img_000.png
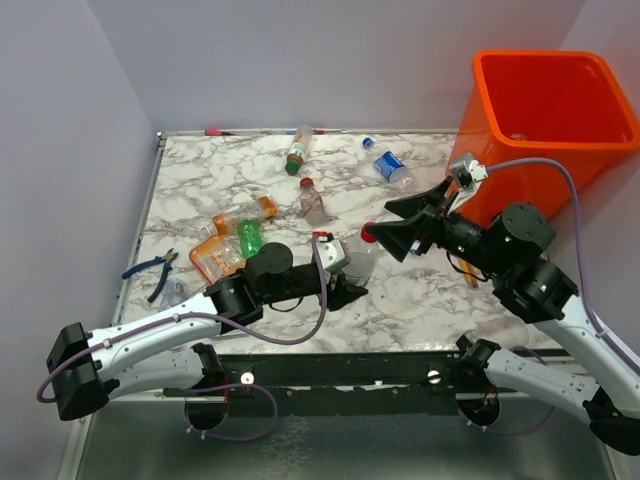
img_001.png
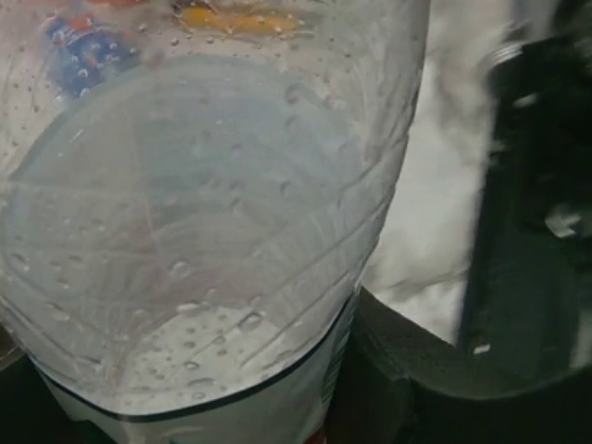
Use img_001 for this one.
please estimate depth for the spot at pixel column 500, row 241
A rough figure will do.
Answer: 410 mm
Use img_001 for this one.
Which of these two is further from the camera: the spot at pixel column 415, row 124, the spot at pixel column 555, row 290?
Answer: the spot at pixel column 415, row 124
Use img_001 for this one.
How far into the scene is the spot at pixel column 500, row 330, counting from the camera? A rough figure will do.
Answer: 382 mm
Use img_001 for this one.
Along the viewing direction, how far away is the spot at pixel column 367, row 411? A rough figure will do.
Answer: 90 mm
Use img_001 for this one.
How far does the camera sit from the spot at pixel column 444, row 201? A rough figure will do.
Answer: 428 mm
